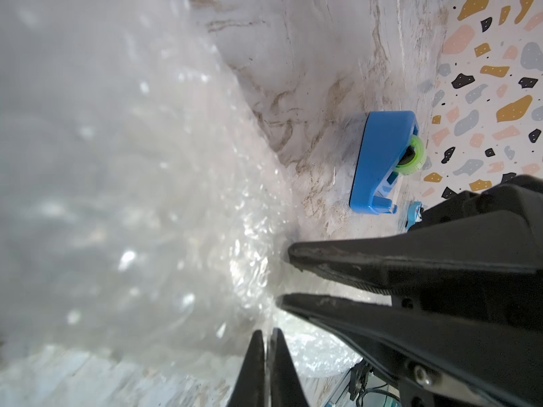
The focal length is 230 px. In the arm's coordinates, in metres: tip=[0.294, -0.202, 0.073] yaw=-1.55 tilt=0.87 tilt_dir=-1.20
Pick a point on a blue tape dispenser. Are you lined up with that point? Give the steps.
Blue tape dispenser: pixel (384, 158)
Going straight down, the gripper lands at: (187, 286)
Error right in the image ~ 0.237 m
Error up in the image ~ 0.070 m
Image right, in the arm's axes = (cos(yaw), sin(yaw)) = (cos(-1.55), sin(-1.55)) = (0.021, -1.000)
Image up, in the arm's axes = (-sin(yaw), cos(yaw)) = (1.000, 0.021)
Move = error right * image right + error up * image up = 0.237 * (0.021, -1.000) + 0.070 * (1.000, 0.021) = (0.075, -0.236) m
New position = tip + move = (0.294, -0.202) + (0.075, -0.236) = (0.369, -0.438) m
Distance to move = sqrt(0.075**2 + (-0.236)**2) = 0.248 m
Lined up (within 0.02 m)? 0.248 >= 0.02, so no
